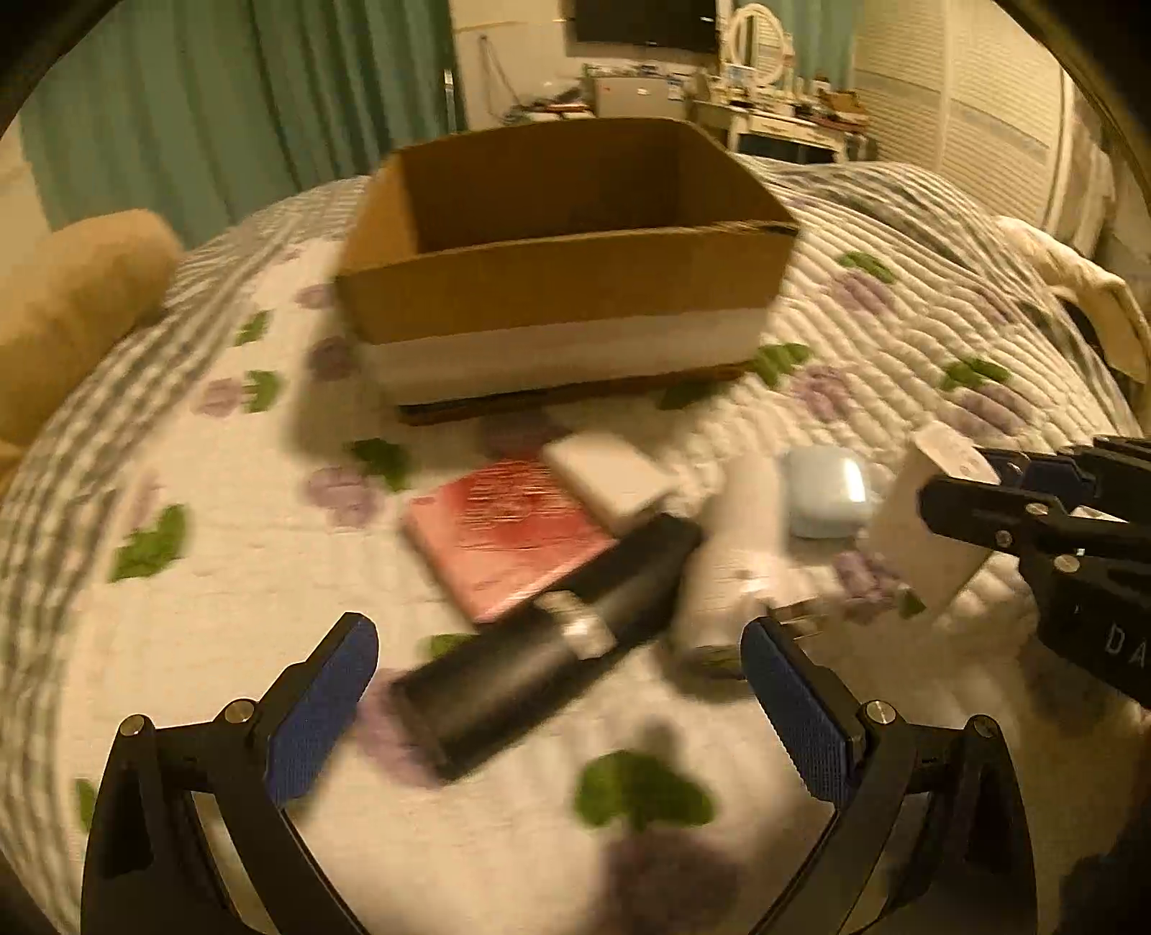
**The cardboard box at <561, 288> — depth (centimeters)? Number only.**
17.4

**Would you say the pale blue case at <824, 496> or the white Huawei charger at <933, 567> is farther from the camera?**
pale blue case

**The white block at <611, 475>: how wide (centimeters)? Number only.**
5.5

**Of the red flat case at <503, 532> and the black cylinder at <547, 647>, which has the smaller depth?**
black cylinder

